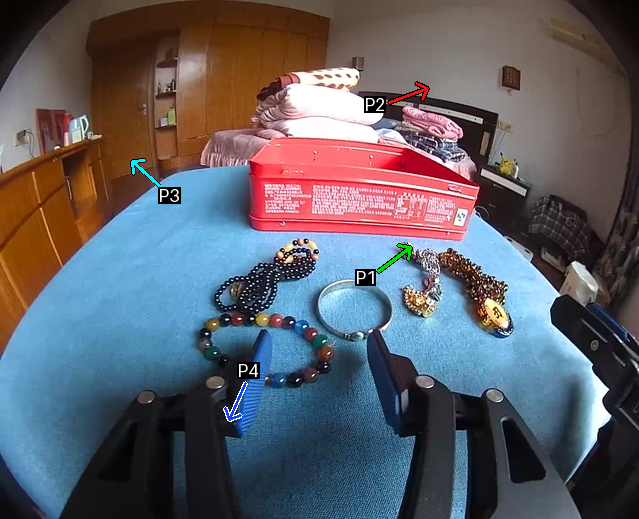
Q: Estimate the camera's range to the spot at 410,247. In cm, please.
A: Roughly 21.2 centimeters
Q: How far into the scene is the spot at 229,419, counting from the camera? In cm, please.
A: Roughly 6.0 centimeters
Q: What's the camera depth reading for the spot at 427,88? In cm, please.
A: Roughly 198.7 centimeters
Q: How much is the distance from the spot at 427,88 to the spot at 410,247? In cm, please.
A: Roughly 294.1 centimeters
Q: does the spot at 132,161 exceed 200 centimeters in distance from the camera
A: Yes
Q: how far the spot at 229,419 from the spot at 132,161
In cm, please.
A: Roughly 404.4 centimeters
